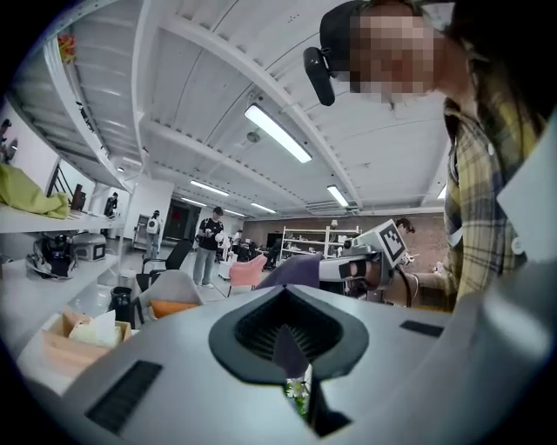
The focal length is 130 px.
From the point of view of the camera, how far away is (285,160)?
8.765ft

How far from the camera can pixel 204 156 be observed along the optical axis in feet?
7.969

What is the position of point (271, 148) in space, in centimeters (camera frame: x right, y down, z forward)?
(-18.7, -141.8, 235.4)

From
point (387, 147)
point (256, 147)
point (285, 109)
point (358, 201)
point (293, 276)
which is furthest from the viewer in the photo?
point (358, 201)

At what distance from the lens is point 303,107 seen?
4.693 ft

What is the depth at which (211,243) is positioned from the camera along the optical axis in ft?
7.952

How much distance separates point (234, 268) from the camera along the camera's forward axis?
2388 millimetres

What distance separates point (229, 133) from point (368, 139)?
2.379 meters

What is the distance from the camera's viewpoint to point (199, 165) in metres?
3.165

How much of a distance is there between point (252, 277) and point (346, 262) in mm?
2662

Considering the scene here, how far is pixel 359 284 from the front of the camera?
191 millimetres

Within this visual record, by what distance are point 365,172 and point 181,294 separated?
355.5 centimetres

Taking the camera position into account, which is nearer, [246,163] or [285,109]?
[285,109]

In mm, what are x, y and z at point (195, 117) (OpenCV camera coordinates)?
(-1451, -1749, 1640)

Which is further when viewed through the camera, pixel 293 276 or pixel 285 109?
pixel 285 109

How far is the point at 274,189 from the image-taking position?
3880 mm

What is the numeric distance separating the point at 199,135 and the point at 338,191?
3.190 m
